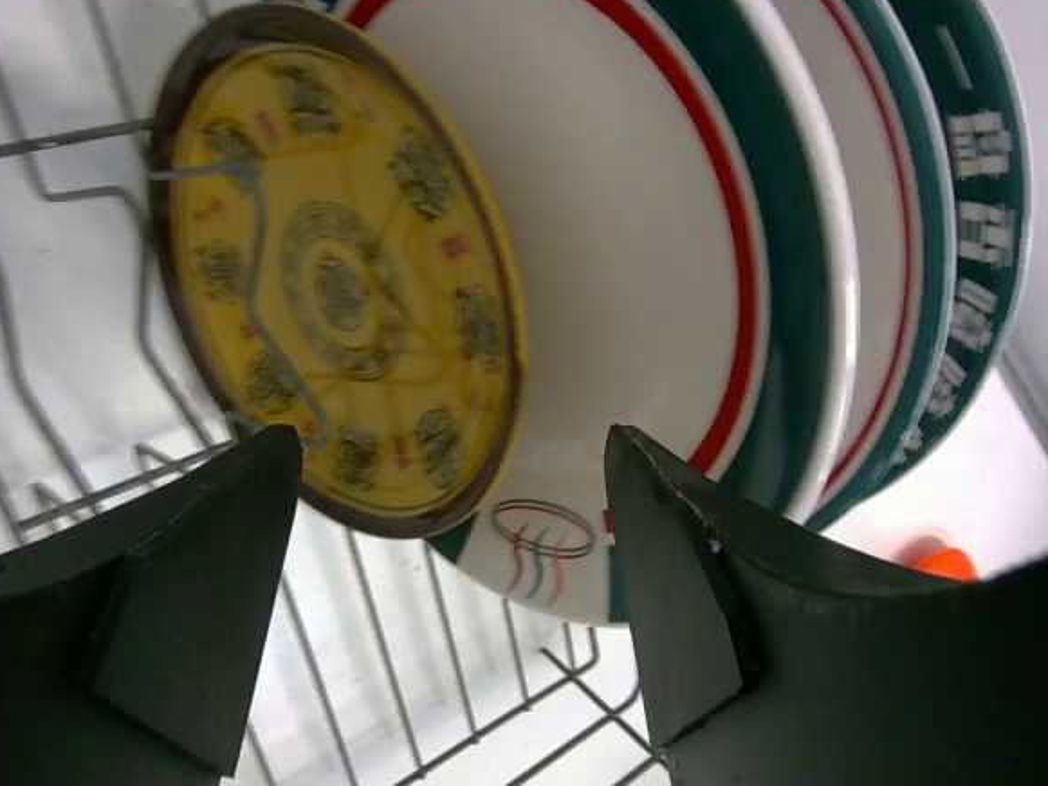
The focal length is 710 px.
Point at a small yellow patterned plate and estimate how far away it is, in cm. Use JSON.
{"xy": [332, 240], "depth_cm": 19.6}
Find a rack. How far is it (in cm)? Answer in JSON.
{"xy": [51, 399], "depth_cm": 23.2}
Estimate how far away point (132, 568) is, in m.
0.079
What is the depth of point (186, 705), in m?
0.093
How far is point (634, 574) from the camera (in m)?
0.123
